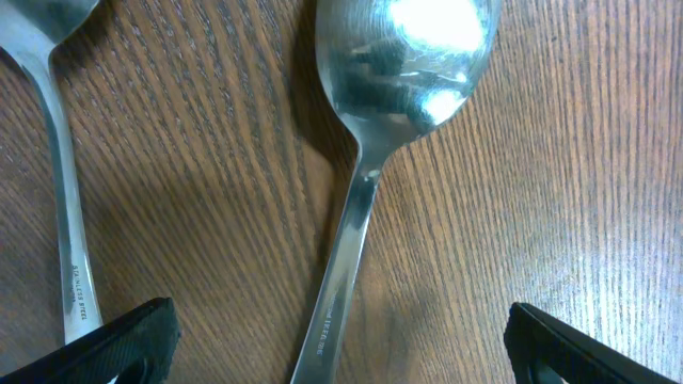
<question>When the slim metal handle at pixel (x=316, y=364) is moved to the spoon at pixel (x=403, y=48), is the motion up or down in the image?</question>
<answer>up</answer>
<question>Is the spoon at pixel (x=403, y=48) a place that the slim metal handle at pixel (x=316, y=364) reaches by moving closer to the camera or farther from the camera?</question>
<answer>closer</answer>
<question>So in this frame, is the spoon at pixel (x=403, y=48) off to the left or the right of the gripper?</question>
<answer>right</answer>
